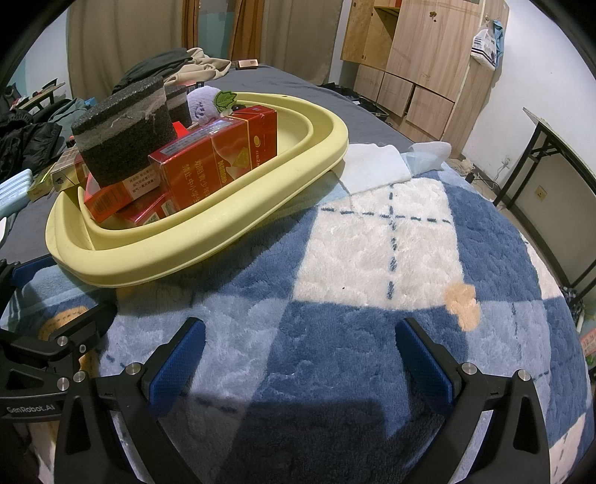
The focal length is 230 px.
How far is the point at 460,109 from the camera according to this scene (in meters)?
1.032

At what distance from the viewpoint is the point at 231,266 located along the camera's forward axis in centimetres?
14.5

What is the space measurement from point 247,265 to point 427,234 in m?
0.143

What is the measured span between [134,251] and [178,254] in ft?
0.085

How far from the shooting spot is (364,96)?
162.4 centimetres

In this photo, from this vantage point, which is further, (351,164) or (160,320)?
(351,164)

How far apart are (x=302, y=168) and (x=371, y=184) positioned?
7.5cm

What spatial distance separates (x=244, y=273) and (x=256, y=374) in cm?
6.3

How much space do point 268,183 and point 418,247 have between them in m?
0.119

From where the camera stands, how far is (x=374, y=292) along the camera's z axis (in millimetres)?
141

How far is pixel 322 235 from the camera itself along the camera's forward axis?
16.3 centimetres

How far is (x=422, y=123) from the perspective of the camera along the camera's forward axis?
129.9 cm

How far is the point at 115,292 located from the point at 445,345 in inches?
8.92

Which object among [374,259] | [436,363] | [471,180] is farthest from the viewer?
[471,180]

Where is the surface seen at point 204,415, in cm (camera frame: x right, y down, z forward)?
(-4.8, 8.1, 9.5)

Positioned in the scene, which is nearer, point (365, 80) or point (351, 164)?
point (351, 164)

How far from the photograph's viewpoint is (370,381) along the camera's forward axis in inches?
4.31

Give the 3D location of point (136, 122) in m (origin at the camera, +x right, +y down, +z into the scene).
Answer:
(-0.105, -0.090, 0.106)

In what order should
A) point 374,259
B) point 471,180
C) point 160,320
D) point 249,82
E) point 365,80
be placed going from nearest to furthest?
point 160,320 < point 374,259 < point 249,82 < point 471,180 < point 365,80

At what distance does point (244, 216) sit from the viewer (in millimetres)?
126

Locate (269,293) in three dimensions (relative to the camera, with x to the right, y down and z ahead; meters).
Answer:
(-0.016, 0.020, 0.137)

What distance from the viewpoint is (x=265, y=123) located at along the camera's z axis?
15.6 centimetres

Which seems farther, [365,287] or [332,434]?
[365,287]
